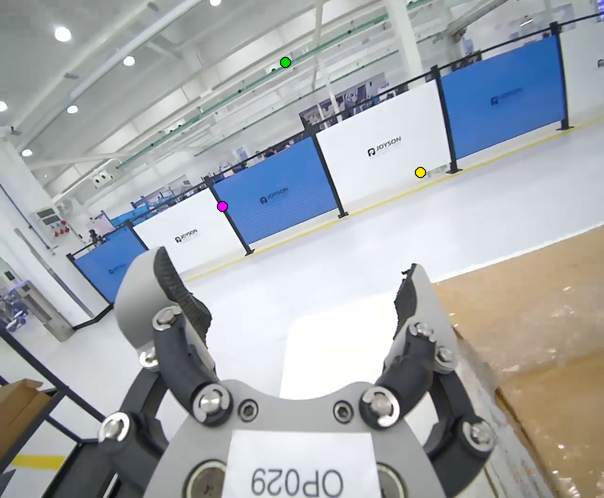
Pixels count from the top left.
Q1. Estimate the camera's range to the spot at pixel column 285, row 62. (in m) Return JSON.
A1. {"result_m": 7.09}

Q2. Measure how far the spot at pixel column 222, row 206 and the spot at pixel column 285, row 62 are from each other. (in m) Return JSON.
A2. {"result_m": 6.90}

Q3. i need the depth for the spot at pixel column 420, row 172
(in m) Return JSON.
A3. {"result_m": 2.83}

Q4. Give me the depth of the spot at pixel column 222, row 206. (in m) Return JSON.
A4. {"result_m": 3.08}

